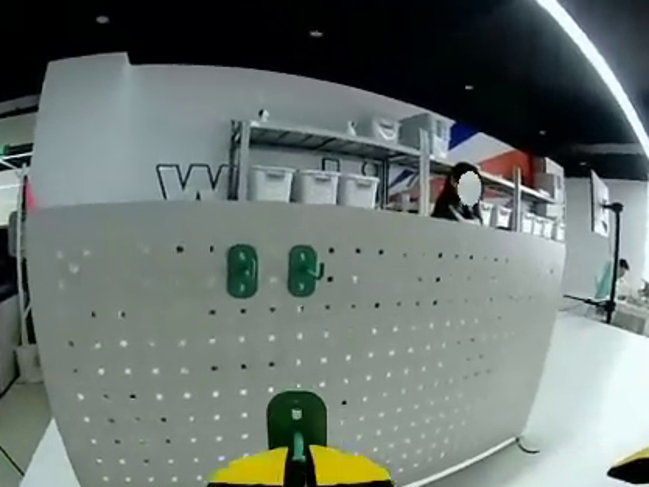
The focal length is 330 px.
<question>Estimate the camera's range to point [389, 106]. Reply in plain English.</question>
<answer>It's roughly 3.28 m from the lens.</answer>
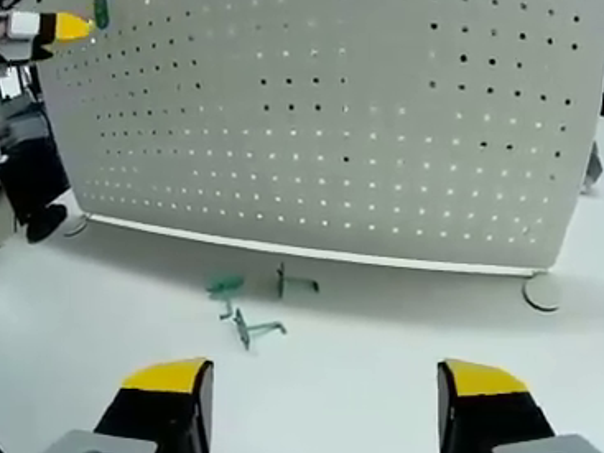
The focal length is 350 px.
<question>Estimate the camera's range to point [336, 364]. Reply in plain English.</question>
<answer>It's roughly 0.29 m from the lens.</answer>
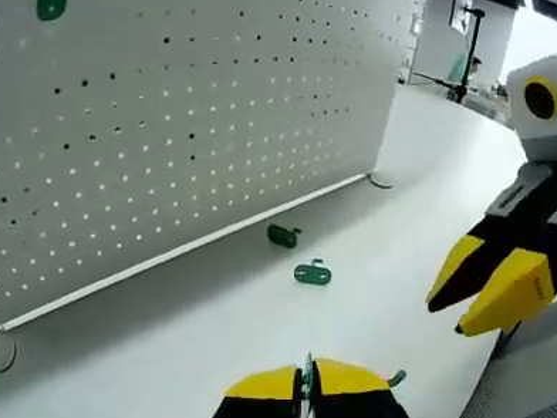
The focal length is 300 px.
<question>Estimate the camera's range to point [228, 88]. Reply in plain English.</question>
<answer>It's roughly 0.30 m from the lens.</answer>
